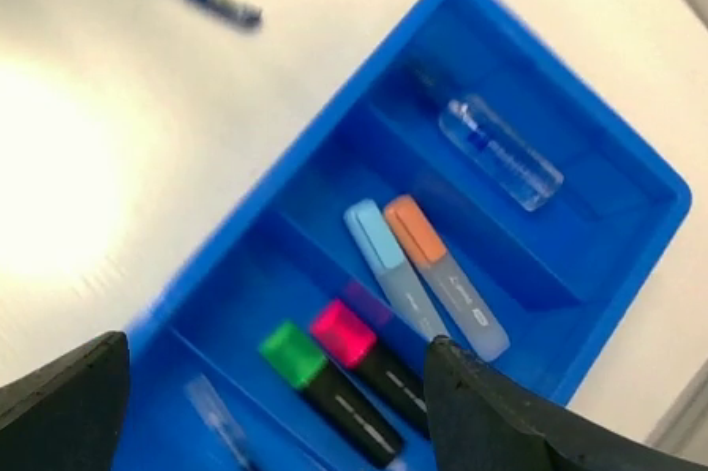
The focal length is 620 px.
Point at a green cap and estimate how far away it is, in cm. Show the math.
Pixel: (289, 351)
Endpoints: (271, 333), (314, 375)
Span in pixels = √((314 − 271)² + (375 − 333)²) = 60 px
Actual span ≈ 3.5 cm
Depth = focal length × actual span / span in pixels = 620 × 3.5 / 60 = 36.2 cm
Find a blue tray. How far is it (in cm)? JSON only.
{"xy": [566, 248], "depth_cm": 42.2}
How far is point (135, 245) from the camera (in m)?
0.368
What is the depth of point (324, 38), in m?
0.414
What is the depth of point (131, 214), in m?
0.370
